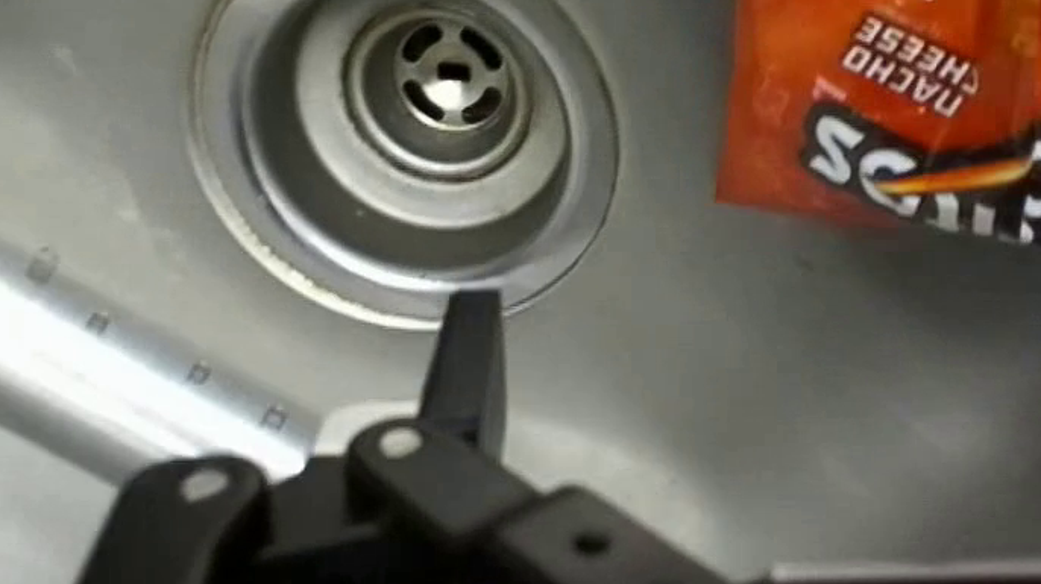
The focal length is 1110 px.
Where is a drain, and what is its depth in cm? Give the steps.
Position in the image: (404, 129)
Edge pixels: (193, 125), (613, 125)
Apparent span = 613 - 193 = 420 px
Actual span ≈ 11.5 cm
Distance = focal length × actual span / apparent span = 1110 × 11.5 / 420 = 30.4 cm
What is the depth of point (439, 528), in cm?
9.7
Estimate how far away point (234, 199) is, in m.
0.31
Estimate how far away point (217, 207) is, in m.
0.31
